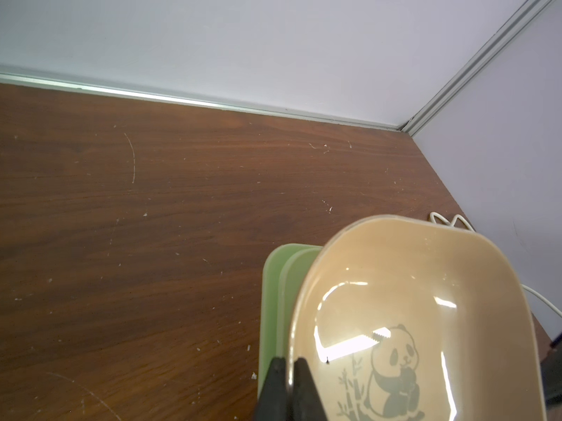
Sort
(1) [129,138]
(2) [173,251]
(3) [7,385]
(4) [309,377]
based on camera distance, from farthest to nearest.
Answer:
(1) [129,138]
(2) [173,251]
(3) [7,385]
(4) [309,377]

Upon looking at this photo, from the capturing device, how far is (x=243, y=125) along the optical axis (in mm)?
406

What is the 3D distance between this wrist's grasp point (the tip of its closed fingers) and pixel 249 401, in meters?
0.158

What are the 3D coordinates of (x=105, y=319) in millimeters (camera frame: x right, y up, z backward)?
(-146, -85, -193)

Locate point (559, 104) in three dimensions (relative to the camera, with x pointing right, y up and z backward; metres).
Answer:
(0.557, 0.198, -0.478)

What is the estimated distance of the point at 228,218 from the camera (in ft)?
0.976

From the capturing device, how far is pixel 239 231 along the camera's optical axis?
0.295 m

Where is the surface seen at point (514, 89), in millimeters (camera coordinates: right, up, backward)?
(516, 248, -533)

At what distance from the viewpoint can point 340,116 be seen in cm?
56.8

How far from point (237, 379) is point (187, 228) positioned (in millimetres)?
153

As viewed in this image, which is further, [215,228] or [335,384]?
[215,228]

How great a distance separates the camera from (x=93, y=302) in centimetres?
19.6

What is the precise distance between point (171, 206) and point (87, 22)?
0.209 m

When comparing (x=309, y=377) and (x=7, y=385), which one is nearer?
(x=309, y=377)

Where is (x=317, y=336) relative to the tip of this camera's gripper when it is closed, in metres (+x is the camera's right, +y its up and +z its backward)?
(0.017, -0.004, -0.027)

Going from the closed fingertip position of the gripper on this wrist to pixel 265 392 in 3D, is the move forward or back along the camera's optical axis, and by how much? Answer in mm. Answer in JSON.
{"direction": "back", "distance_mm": 21}

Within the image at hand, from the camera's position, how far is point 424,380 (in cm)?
13.2

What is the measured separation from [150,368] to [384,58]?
0.577 metres

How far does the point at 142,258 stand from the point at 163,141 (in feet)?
0.508

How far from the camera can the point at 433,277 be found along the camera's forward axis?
145mm

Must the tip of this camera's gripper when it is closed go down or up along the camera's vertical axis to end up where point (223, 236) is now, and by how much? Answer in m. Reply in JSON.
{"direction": "up", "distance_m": 0.026}

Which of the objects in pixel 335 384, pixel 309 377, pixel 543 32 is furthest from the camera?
pixel 543 32

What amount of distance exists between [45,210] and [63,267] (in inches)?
2.21

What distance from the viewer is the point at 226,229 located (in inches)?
11.34

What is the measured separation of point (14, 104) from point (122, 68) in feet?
0.392

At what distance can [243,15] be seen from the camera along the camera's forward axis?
330mm

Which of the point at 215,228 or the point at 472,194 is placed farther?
the point at 472,194
